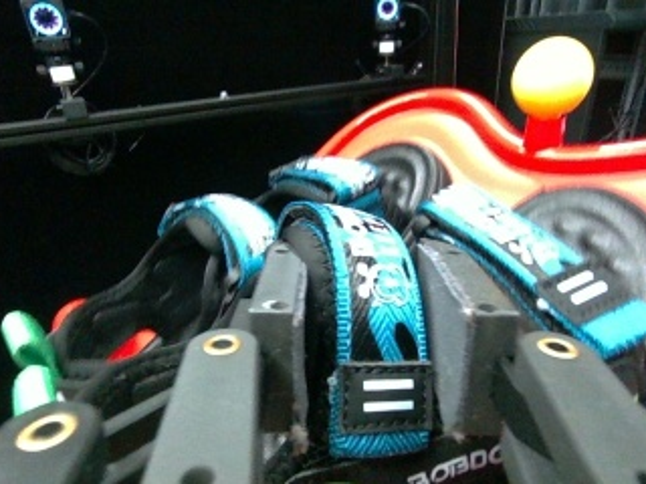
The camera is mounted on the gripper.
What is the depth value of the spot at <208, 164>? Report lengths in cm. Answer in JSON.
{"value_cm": 114.1}
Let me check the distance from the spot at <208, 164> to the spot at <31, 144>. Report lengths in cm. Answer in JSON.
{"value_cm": 39.2}
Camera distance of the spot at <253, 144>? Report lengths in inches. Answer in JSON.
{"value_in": 46.5}
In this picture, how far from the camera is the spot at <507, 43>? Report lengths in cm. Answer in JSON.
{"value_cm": 130.1}
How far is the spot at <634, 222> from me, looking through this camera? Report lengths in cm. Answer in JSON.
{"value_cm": 16.3}
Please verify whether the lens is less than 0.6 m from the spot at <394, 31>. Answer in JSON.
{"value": false}
